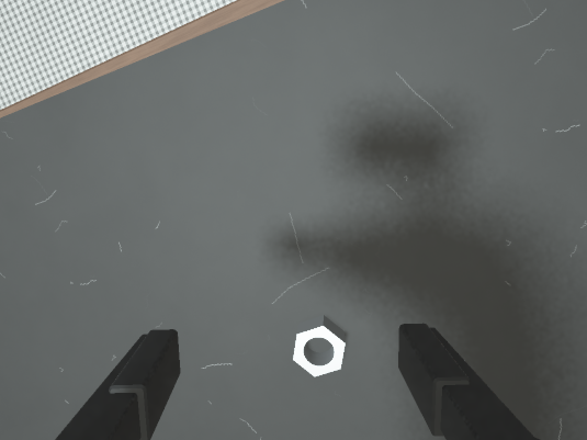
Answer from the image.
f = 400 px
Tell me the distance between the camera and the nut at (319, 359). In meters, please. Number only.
0.276
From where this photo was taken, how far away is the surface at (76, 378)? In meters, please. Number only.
0.308
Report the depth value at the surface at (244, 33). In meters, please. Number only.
0.247
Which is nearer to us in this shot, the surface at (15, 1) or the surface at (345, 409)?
surface at (345, 409)
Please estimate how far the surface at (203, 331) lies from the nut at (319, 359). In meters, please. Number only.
0.086
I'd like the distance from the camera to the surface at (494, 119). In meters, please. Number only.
0.243
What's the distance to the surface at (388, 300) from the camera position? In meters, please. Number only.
0.272
